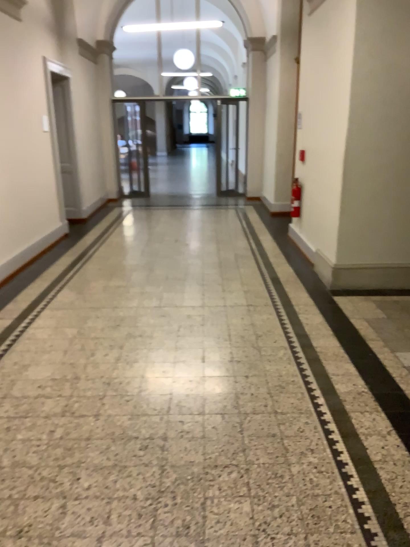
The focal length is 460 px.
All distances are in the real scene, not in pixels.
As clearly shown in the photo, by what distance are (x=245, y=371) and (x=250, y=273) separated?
2019 millimetres

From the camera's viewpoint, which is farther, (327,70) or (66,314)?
(327,70)

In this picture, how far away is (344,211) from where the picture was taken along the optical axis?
4.32 m

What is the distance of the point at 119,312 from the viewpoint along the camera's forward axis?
4.00m

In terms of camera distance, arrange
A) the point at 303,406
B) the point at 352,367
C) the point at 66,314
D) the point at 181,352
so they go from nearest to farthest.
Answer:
the point at 303,406, the point at 352,367, the point at 181,352, the point at 66,314

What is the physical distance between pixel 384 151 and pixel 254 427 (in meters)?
2.93

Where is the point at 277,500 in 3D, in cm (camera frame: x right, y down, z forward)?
(32, 101, 200)

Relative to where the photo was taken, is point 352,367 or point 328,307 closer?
point 352,367

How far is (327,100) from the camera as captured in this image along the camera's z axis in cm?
465

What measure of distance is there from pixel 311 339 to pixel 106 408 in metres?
1.61

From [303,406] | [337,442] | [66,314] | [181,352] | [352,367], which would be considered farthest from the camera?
[66,314]

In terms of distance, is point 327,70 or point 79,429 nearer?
point 79,429

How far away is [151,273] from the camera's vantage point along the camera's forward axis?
4.99 metres

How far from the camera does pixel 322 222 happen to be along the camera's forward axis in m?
4.78

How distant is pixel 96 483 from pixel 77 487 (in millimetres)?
85

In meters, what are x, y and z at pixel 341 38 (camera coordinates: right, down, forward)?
(1.23, -2.05, 4.12)

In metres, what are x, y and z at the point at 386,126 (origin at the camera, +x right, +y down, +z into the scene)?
(1.64, -1.27, 4.14)

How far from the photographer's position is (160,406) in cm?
266

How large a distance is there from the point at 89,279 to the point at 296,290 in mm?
2121

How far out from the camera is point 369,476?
6.91ft

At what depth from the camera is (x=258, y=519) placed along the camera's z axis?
1904 millimetres

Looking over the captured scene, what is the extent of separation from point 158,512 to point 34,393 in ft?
4.07

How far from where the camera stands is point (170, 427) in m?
2.47
